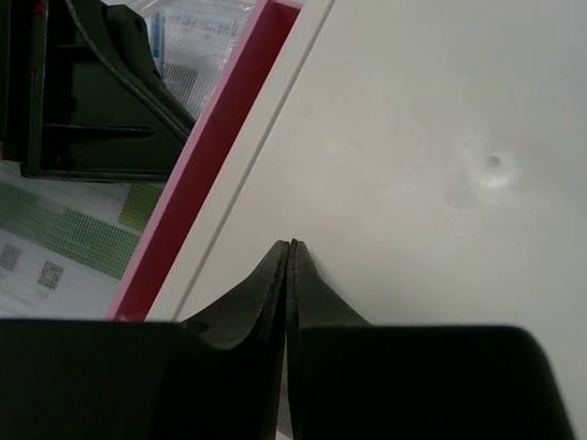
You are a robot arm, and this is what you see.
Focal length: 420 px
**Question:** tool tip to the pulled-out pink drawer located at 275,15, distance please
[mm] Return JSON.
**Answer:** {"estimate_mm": 105}

